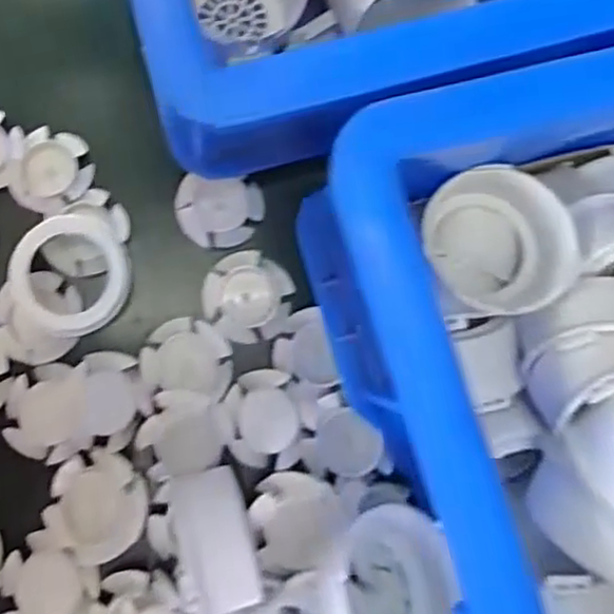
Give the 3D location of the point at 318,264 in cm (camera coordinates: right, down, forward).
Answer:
(0.3, -2.2, 33.6)

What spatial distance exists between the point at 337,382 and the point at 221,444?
5.9cm

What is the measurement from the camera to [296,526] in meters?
0.327

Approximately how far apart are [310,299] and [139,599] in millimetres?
146

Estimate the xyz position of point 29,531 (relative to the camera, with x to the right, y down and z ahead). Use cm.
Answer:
(-12.5, 9.7, 32.4)

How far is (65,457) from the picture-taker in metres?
0.322

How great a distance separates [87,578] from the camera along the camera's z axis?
32.7 centimetres

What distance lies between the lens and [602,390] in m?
0.267

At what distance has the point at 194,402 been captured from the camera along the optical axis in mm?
324

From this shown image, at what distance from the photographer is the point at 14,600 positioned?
1.051ft

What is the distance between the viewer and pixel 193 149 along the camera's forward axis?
32.4 cm

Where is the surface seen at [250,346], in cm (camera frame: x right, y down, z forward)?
(-2.9, 1.6, 34.9)

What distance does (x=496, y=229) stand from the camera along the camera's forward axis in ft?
1.019

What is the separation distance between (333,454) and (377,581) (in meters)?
0.050

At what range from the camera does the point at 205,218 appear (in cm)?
34.4
